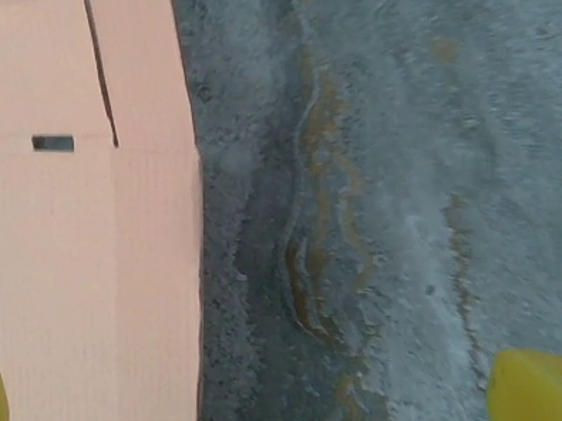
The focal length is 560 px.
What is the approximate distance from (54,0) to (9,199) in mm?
72

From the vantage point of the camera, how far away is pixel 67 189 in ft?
0.557

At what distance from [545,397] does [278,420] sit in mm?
119

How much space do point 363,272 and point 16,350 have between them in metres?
0.122

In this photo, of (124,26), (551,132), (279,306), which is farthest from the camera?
(279,306)

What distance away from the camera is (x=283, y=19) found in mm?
184

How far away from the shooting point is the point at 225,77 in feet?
0.624

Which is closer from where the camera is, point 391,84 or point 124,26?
point 124,26

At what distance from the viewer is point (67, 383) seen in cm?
18.3

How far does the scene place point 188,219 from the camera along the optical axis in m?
0.141

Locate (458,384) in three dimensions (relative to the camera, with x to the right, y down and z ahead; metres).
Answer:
(0.052, 0.051, 0.172)

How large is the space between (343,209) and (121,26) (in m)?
0.088

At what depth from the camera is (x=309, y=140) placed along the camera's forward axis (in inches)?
7.20

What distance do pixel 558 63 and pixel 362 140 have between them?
6.0cm

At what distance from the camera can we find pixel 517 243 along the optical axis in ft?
0.549

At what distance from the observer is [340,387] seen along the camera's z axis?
182 mm

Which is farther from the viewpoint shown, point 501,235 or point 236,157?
point 236,157

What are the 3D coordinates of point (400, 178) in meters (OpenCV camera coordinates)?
(0.037, -0.010, 0.176)

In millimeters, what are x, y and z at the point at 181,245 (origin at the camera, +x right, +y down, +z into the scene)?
(-26, 9, 146)

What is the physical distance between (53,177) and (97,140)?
0.078 ft

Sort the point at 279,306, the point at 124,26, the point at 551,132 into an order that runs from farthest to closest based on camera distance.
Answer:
the point at 279,306 > the point at 551,132 > the point at 124,26

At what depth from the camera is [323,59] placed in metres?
0.181
